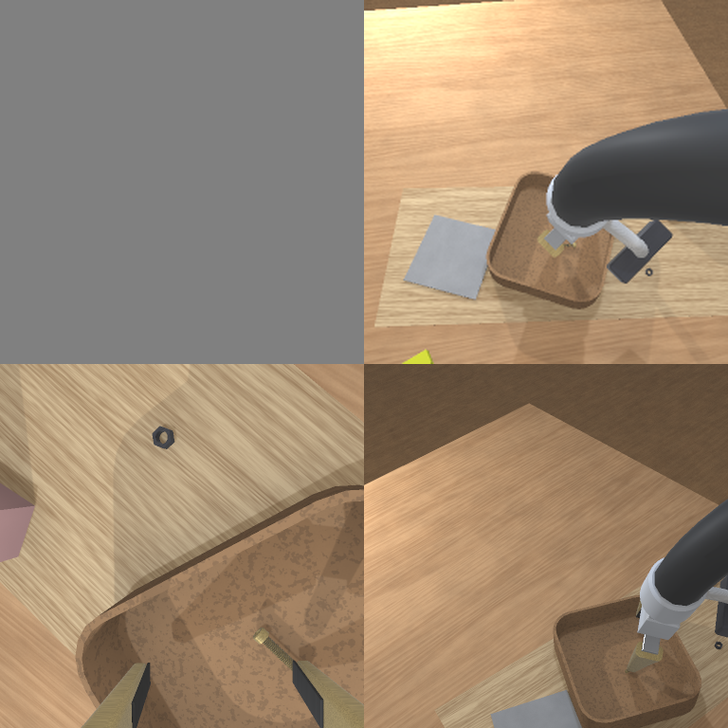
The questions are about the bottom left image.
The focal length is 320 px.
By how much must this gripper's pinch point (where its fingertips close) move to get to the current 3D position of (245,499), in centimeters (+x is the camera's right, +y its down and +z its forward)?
(1.2, -8.6, 0.1)

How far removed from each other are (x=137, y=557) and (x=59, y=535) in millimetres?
54

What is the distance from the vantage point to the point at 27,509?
0.20 m

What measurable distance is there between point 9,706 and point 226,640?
0.19 metres

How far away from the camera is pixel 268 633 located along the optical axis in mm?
162

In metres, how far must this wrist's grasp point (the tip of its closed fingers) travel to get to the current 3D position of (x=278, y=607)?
0.04

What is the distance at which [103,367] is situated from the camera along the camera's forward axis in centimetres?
17.0

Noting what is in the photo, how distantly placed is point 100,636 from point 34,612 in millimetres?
70

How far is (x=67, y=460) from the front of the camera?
0.19 m

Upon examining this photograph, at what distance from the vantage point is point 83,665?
0.17m

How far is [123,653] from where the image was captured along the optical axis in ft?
0.66

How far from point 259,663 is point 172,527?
8.8 centimetres

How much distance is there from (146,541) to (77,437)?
0.07m

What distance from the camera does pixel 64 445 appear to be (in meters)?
0.19

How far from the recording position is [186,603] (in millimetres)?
179

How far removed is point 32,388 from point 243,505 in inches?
5.39

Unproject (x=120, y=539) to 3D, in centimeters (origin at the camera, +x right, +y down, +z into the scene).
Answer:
(-3.5, -0.4, 18.8)

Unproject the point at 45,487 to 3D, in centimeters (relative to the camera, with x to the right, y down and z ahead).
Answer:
(-8.2, -3.5, 19.9)

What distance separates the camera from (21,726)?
0.837ft

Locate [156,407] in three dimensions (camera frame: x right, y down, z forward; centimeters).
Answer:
(-1.3, -7.0, 16.4)
